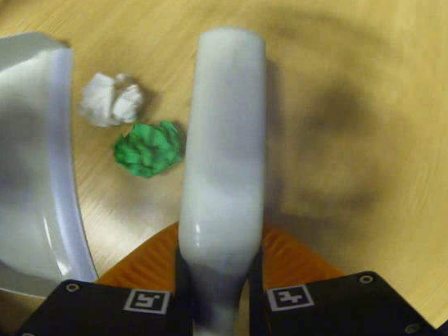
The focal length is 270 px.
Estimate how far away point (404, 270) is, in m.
0.12
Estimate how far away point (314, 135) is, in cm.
15.1
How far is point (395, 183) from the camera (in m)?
0.14
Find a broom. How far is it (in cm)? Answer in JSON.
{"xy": [222, 136], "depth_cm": 10.5}
